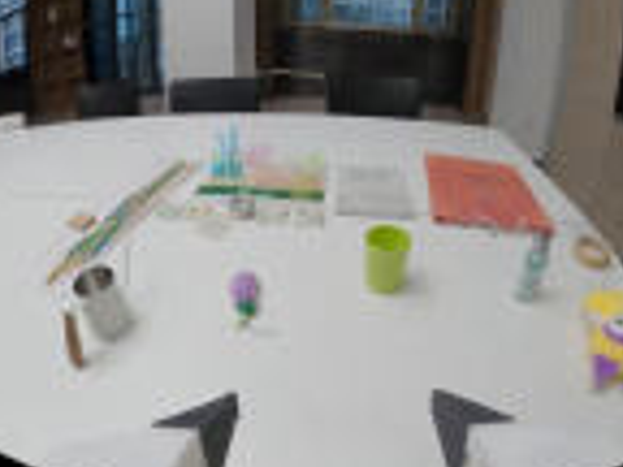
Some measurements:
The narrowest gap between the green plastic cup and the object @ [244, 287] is 16 cm.
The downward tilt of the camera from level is 34°.
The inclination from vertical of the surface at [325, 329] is 90°.
